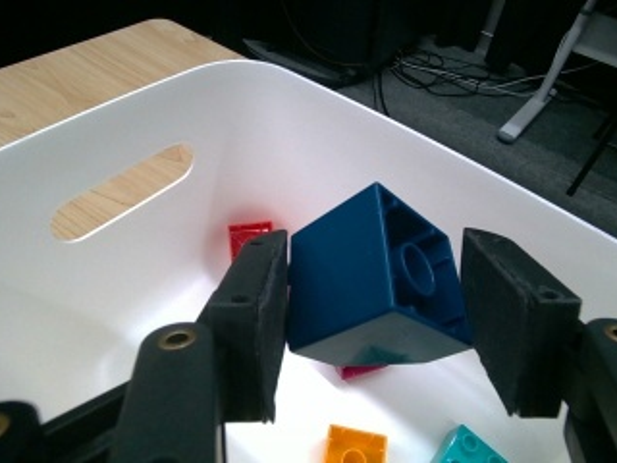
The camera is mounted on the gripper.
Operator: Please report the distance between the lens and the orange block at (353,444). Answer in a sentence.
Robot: The distance from the camera to the orange block at (353,444) is 0.222 meters.
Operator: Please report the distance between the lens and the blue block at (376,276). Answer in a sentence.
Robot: The distance from the camera to the blue block at (376,276) is 0.084 meters.
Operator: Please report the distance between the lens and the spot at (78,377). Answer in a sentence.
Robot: The distance from the camera to the spot at (78,377) is 0.237 meters.
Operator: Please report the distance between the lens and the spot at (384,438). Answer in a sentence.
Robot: The distance from the camera to the spot at (384,438) is 0.223 meters.
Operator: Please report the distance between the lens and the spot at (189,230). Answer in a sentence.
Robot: The distance from the camera to the spot at (189,230) is 0.282 meters.
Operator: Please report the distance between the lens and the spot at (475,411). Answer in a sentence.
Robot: The distance from the camera to the spot at (475,411) is 0.249 meters.
